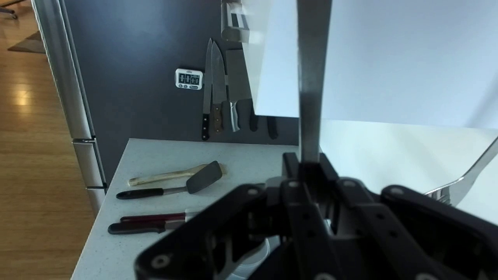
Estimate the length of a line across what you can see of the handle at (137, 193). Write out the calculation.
Actual span ≈ 12.9 cm
Opposite edges: (116, 196), (163, 190)
Span in pixels = √((163 - 116)² + (196 - 190)²) = 47 px
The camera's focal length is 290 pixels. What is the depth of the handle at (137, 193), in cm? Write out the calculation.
Distance = focal length × actual span / span in pixels = 290 × 12.9 / 47 = 79.6 cm
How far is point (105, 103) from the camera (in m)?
0.985
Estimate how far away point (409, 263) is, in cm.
7.4
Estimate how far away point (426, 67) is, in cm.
26.9
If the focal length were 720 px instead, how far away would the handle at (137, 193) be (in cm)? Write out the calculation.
Distance = focal length × actual span / span in pixels = 720 × 12.9 / 47 = 197.6 cm
